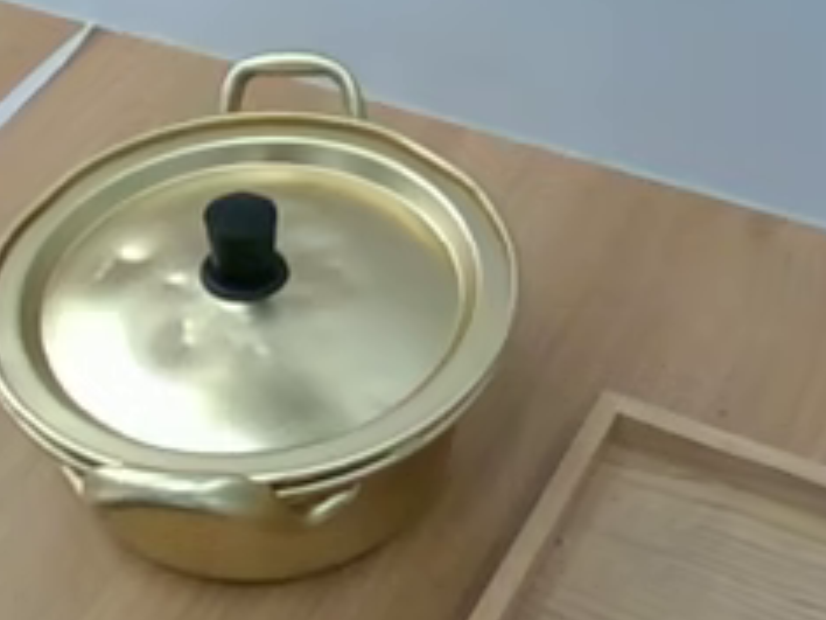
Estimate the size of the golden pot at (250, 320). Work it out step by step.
True span ~ 16.5 cm
Edges: (117, 149), (419, 508)
Apparent span = sqrt((419 - 117)**2 + (508 - 149)**2) = 469 px
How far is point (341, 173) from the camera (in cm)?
47.3
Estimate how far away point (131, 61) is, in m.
0.651
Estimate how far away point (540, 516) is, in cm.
42.3
